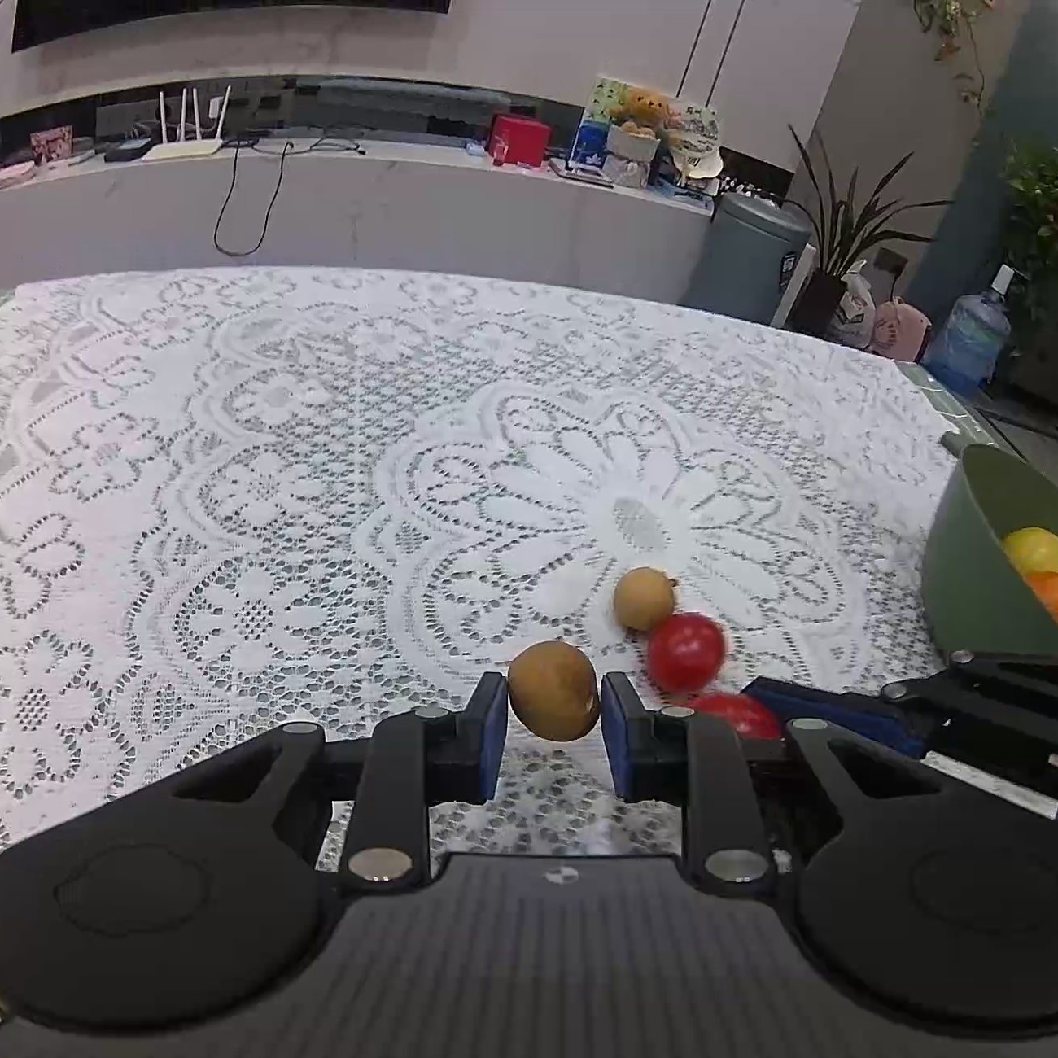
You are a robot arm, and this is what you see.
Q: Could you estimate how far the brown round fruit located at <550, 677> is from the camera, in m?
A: That's 0.150 m.
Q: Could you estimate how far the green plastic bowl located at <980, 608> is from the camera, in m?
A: That's 0.237 m.
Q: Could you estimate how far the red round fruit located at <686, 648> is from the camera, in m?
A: That's 0.220 m.
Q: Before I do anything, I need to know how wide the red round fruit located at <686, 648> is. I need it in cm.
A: Roughly 3.0 cm.
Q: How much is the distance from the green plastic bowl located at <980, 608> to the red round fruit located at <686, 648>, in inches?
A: I get 6.0 in.
